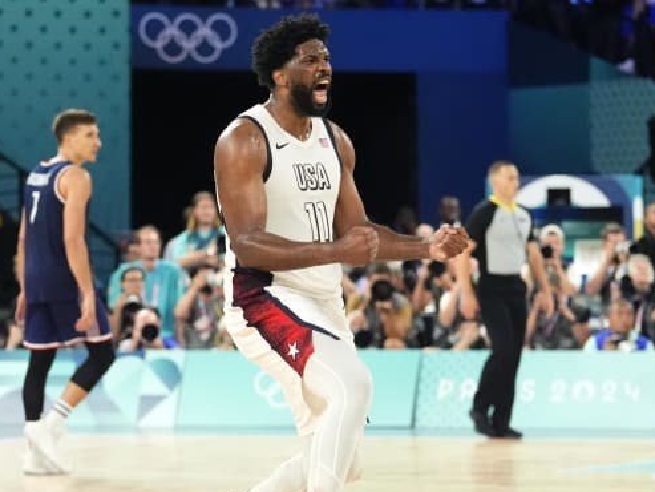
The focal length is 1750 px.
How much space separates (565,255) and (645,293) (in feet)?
10.1

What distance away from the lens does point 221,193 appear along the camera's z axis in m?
6.82

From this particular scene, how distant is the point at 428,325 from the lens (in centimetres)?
1634

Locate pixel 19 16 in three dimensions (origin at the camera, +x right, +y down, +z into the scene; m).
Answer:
(-3.72, -2.77, 21.27)

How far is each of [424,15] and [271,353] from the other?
16.2m

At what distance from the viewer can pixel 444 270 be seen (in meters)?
16.4

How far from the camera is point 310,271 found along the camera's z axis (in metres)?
6.99

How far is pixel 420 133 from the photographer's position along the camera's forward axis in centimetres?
2350

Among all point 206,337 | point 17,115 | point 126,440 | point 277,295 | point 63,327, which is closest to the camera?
point 277,295

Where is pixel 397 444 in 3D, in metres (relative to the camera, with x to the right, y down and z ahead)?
(0.51, 1.45, 12.77)

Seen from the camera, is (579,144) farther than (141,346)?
Yes

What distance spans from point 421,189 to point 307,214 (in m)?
16.5

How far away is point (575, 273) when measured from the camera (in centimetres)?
1775

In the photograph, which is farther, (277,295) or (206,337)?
(206,337)

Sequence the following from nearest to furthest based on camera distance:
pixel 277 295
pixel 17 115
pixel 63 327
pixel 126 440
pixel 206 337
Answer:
pixel 277 295 → pixel 63 327 → pixel 126 440 → pixel 206 337 → pixel 17 115

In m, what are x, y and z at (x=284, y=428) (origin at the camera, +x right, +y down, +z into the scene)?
(-0.35, 1.51, 14.49)

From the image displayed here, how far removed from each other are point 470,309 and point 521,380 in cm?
104

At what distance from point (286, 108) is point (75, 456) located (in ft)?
17.8

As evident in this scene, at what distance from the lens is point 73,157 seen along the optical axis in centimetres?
1093

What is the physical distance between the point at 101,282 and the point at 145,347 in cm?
531

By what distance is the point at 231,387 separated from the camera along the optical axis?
591 inches

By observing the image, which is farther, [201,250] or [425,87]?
[425,87]

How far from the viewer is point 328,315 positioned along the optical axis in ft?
23.0
